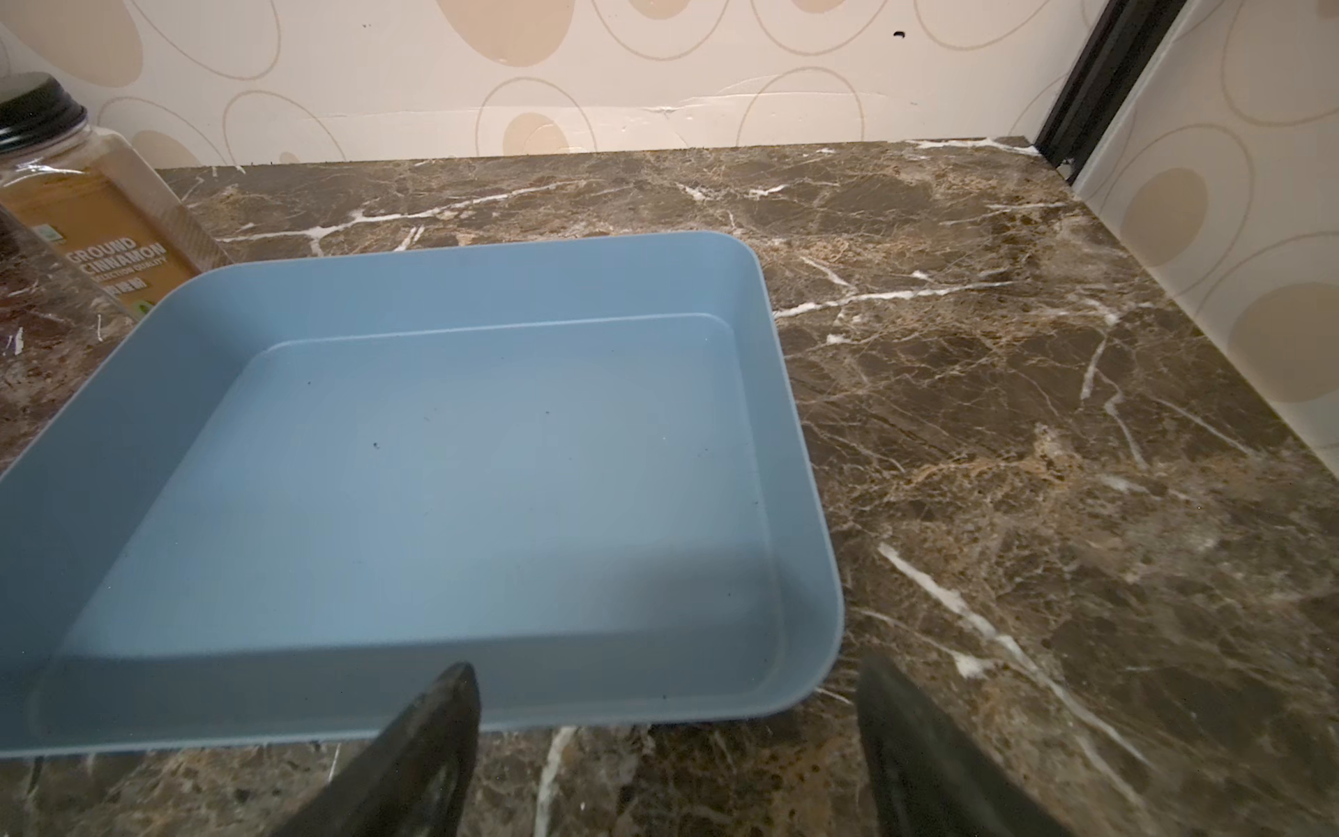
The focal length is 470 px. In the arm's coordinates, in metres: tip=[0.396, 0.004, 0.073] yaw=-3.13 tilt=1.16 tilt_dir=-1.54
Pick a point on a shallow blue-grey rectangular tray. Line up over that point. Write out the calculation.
Shallow blue-grey rectangular tray: pixel (795, 453)
Where the gripper would land: (679, 733)
Offset right in the image: about 0.039 m
Offset up in the image: about 0.067 m
Image right, in the arm's axes = (cos(yaw), sin(yaw)) = (cos(-3.13), sin(-3.13)) = (-1.000, -0.012)
Image up, in the arm's axes = (-sin(yaw), cos(yaw)) = (0.012, -1.000)
Move = offset right * image right + offset up * image up = 0.039 * (-1.000, -0.012) + 0.067 * (0.012, -1.000) = (-0.038, -0.067) m
Goal = tip + move = (0.396, 0.004) + (-0.038, -0.067) = (0.358, -0.063) m
Distance to move = sqrt((-0.038)^2 + (-0.067)^2) = 0.077 m
Lined up before the move (within 0.02 m)? 0.077 >= 0.02, so no
